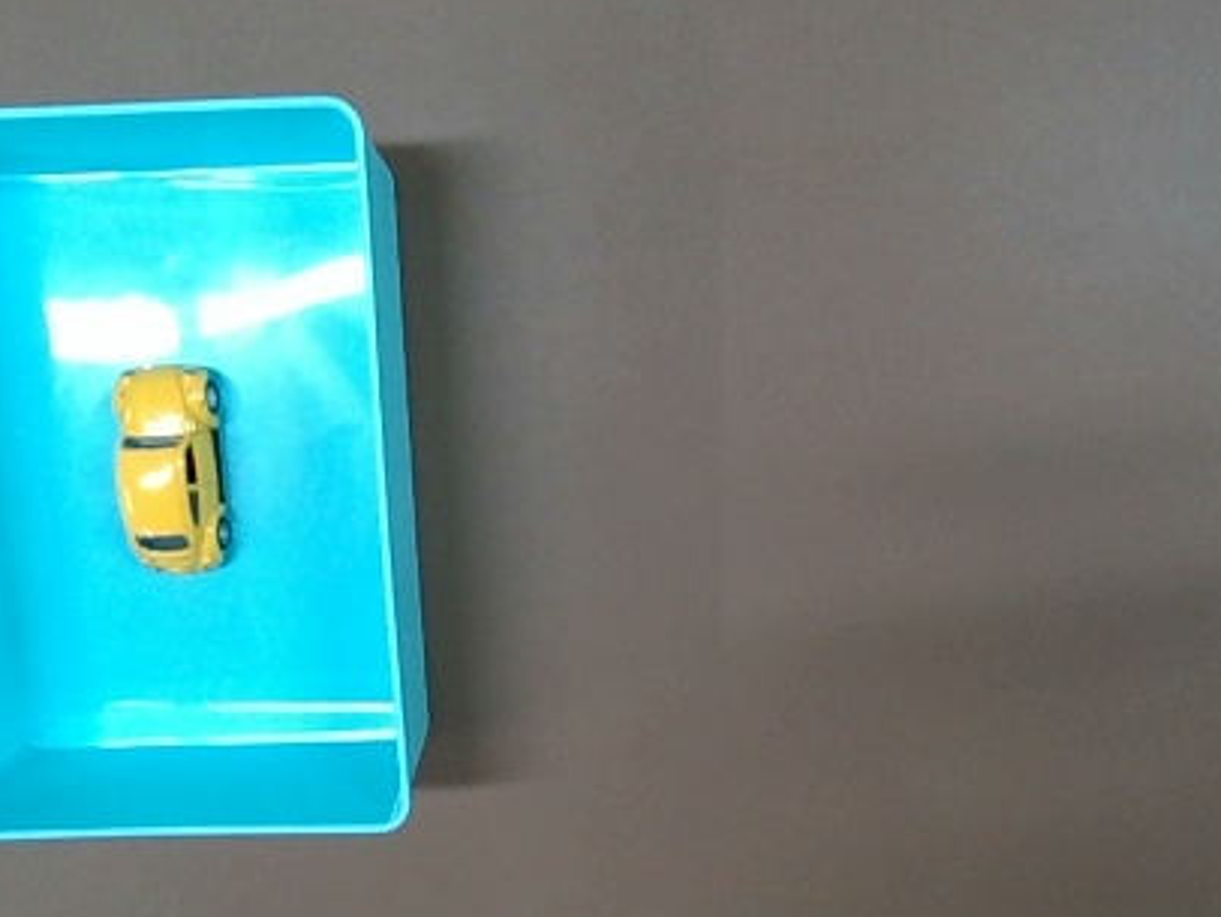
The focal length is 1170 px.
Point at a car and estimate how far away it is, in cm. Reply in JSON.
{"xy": [172, 470], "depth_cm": 56.6}
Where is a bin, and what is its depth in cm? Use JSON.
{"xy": [73, 121], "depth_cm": 48.4}
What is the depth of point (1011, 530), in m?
0.612
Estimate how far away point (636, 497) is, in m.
0.608
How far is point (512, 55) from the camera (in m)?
0.564
